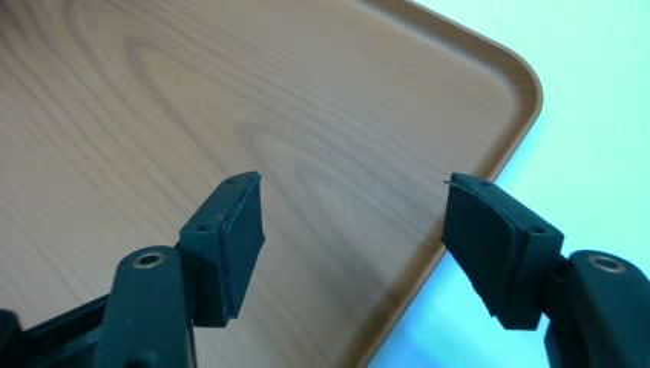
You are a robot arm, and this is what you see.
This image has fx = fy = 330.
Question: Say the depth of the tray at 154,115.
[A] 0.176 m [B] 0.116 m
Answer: A

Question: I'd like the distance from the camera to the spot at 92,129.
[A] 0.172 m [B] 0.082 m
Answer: A

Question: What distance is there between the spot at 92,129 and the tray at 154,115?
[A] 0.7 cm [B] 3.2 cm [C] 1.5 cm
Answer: B

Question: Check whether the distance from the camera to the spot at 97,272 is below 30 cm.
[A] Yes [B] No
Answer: A

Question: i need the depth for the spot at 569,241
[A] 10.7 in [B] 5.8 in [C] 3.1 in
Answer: B

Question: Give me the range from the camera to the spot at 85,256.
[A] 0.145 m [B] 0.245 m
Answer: A

